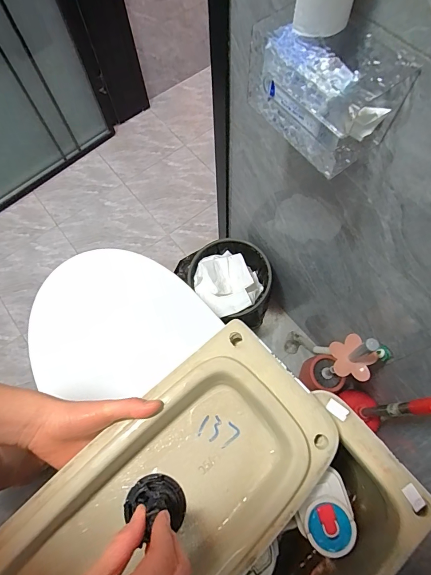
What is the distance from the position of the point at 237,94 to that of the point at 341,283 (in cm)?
44.4

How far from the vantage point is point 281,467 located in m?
0.343

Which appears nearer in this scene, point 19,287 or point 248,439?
point 248,439

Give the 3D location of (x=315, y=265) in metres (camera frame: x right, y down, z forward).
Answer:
(0.234, -0.051, 0.818)

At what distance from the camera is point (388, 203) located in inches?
20.41

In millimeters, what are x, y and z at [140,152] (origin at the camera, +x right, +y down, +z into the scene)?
(-324, -581, 1510)

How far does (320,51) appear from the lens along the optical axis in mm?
392

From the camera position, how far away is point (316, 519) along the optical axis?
361 mm

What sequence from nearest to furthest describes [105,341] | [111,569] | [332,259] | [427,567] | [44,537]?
[111,569] → [44,537] → [427,567] → [332,259] → [105,341]

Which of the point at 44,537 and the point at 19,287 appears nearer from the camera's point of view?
the point at 44,537

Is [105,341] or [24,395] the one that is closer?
[24,395]

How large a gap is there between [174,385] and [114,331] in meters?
0.515

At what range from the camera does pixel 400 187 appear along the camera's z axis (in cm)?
48.6

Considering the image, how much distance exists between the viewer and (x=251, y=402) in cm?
36.2

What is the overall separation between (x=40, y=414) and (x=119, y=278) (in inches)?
20.53

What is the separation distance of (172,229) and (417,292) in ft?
3.114

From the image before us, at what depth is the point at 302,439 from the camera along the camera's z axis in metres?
0.346

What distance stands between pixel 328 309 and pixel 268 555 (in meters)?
0.658

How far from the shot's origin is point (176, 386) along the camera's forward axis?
14.21 inches

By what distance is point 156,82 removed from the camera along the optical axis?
1.608 metres

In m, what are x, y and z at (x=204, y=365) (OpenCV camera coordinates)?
(-0.012, 0.081, 0.366)

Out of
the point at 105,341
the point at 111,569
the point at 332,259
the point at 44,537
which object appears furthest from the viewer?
the point at 105,341

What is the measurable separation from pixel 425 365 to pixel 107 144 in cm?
144.3
